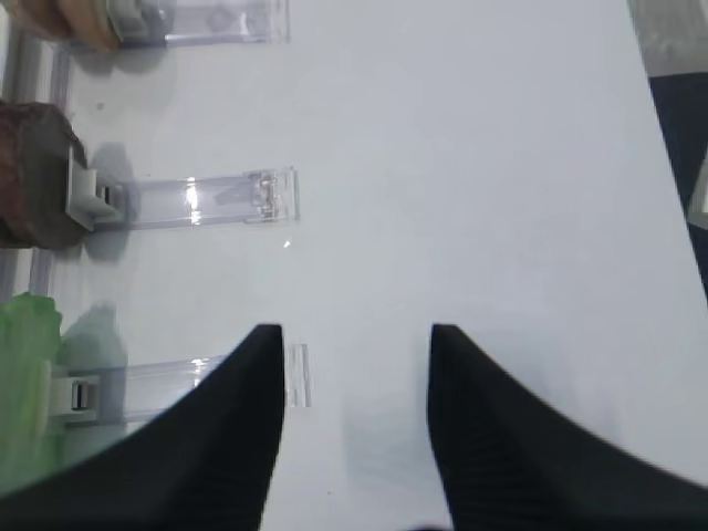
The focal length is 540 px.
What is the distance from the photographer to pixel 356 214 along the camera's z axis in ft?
1.25

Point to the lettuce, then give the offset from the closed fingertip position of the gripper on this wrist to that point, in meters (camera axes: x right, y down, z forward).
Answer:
(25,365), offset (-0.169, 0.035, 0.157)

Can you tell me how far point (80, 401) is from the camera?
0.32 metres

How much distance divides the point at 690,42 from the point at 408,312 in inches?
55.51

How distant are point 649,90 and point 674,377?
0.693 ft

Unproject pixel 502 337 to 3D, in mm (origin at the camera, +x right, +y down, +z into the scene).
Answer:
(96, 59, 357)

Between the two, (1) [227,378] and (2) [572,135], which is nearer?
(1) [227,378]

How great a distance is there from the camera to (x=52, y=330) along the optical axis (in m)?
0.32

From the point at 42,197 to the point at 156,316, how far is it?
100 millimetres

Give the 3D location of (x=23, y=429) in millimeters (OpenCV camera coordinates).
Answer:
(-167, 91, 272)

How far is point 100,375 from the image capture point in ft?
1.14

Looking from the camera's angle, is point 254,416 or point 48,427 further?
point 48,427

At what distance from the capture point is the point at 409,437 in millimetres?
339

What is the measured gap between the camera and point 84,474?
0.210ft

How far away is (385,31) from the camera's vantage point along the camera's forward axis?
42.4 centimetres

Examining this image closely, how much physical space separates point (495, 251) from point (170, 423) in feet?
1.05

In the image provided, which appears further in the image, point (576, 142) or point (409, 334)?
point (576, 142)

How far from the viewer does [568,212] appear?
38.2 cm
